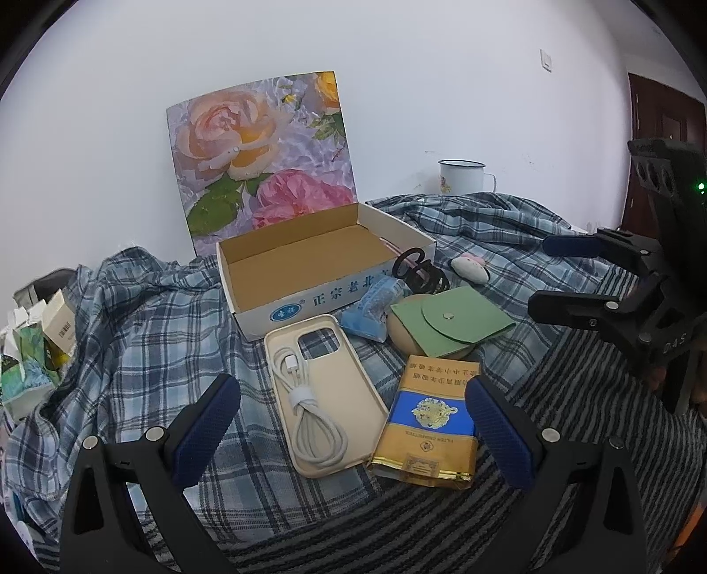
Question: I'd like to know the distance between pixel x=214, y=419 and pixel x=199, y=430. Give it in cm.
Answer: 1.0 cm

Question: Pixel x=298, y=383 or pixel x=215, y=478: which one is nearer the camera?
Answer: pixel x=215, y=478

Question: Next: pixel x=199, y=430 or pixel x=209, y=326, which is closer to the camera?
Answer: pixel x=199, y=430

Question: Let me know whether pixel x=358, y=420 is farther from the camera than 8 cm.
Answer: yes

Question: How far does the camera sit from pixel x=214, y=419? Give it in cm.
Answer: 8.0 cm

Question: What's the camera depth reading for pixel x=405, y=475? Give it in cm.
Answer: 11.8 cm

